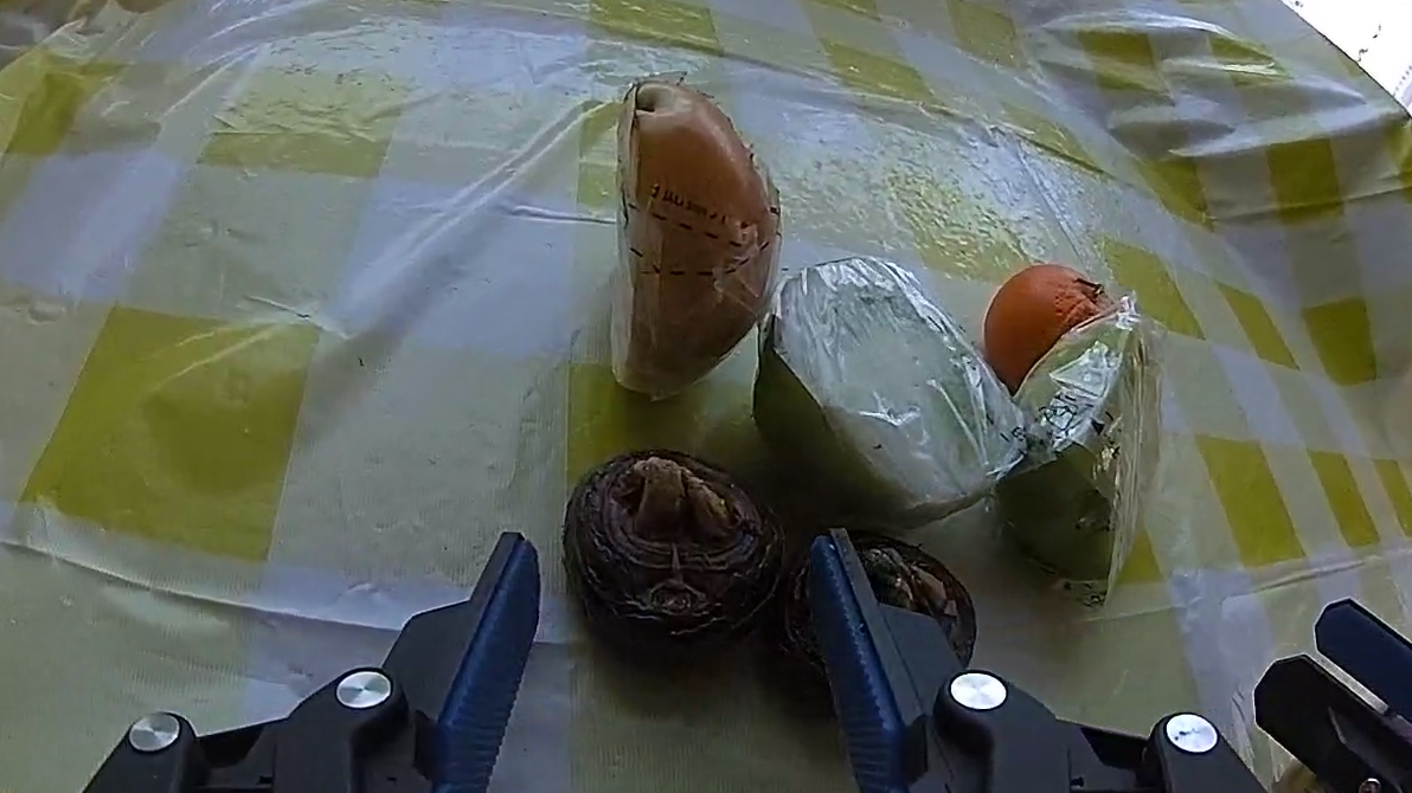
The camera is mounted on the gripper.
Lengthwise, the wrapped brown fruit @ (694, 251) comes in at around 2.2 inches.
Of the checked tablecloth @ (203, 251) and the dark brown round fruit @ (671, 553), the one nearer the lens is the dark brown round fruit.
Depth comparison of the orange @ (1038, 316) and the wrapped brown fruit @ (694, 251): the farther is the orange.
